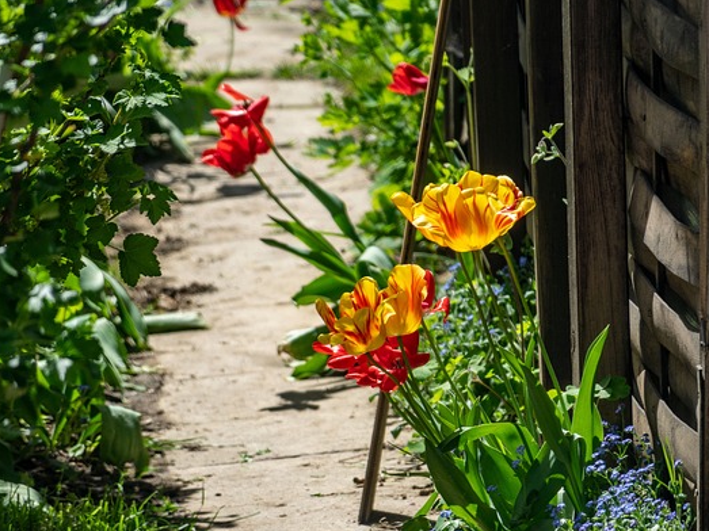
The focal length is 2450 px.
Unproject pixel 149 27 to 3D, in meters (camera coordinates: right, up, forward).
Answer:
(-0.35, 0.40, 4.13)

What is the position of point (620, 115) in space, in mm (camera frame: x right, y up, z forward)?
(555, 313, 5113)

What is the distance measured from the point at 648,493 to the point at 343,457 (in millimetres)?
2371

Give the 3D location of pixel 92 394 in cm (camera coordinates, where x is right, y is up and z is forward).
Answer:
(-76, -38, 712)

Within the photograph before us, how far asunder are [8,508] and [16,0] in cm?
240

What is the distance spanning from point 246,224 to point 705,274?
24.7 feet

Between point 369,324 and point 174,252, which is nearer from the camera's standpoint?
point 369,324

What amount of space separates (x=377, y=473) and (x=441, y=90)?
11.2 feet

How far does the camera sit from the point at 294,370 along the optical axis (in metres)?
8.39

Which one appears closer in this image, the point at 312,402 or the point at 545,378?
the point at 545,378

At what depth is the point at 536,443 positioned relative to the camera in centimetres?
505

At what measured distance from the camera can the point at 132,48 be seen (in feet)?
15.9

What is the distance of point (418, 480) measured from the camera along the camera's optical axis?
6678 millimetres

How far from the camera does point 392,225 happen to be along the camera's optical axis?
9.69 metres

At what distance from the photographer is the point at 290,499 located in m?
6.57

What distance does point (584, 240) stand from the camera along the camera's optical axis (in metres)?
5.18

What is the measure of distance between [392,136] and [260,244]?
1.49m

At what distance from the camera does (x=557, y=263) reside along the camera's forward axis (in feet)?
18.9

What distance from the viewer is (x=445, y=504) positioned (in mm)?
4909

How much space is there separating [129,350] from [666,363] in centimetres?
434

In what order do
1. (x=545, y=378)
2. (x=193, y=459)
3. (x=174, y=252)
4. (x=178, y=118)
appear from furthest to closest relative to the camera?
(x=178, y=118), (x=174, y=252), (x=193, y=459), (x=545, y=378)

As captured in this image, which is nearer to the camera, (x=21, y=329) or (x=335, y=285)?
(x=21, y=329)

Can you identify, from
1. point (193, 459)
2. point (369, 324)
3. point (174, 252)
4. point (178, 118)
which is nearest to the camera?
point (369, 324)
